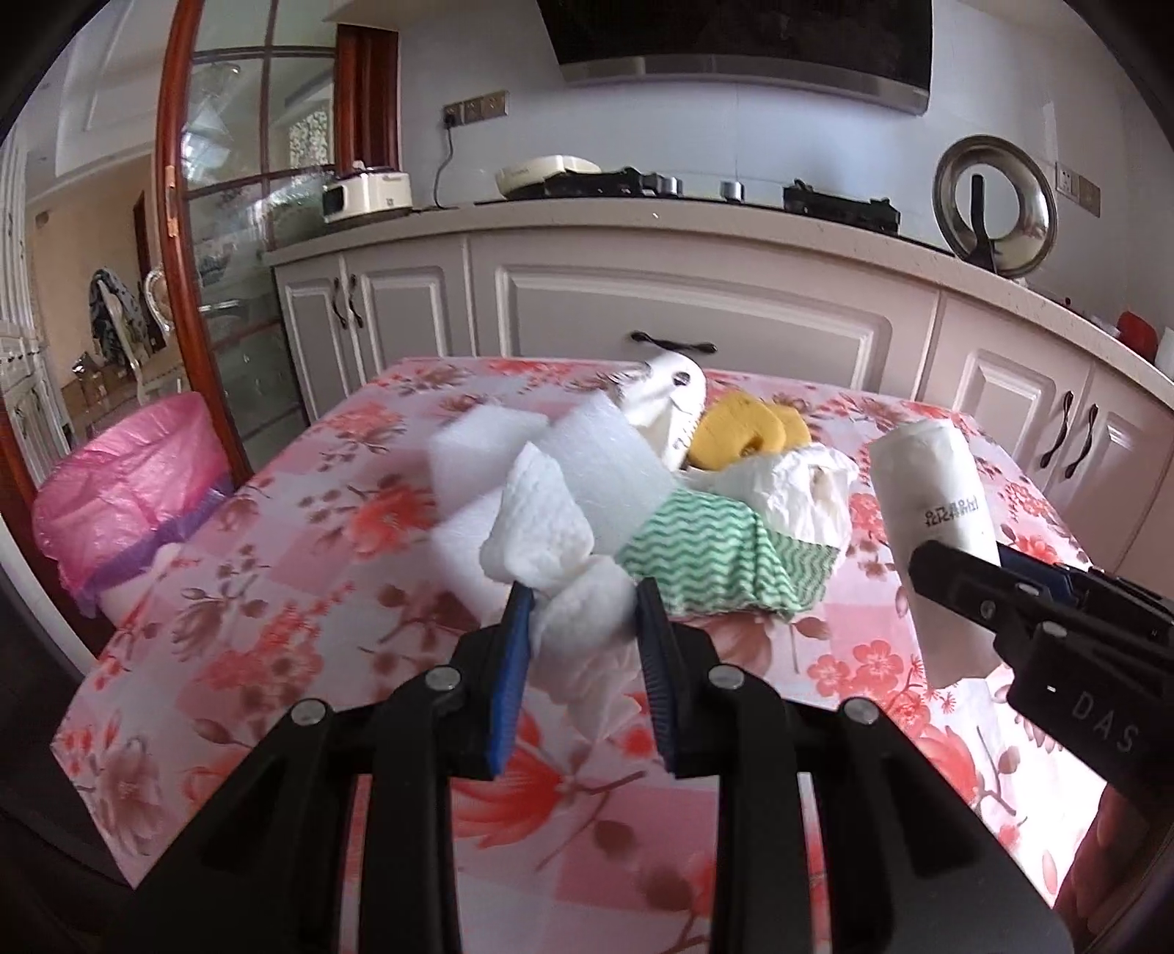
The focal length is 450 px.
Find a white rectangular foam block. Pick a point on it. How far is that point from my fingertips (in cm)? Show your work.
Where the fingertips would meet: at (585, 601), depth ≈ 13.1 cm
White rectangular foam block: at (470, 455), depth ≈ 24.1 cm
Ahead = object depth - fingertip depth = 24.1 - 13.1 = 11.0 cm
Right of the fingertips ≈ -6.2 cm
Down from the fingertips ≈ -5.0 cm
Total distance = √(ahead² + right² + down²) = √(11.0² + (-6.2)² + (-5.0)²) = 13.6 cm
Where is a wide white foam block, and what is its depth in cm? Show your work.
Pixel: (458, 538)
Edges: (464, 507), (474, 618)
Size in pixels = √((474 - 464)² + (618 - 507)²) = 111 px
True size ≈ 5.2 cm
Depth = focal length × true size / size in pixels = 450 × 5.2 / 111 = 21.1 cm
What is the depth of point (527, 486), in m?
0.127
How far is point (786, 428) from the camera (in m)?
0.331
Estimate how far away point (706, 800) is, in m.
0.143
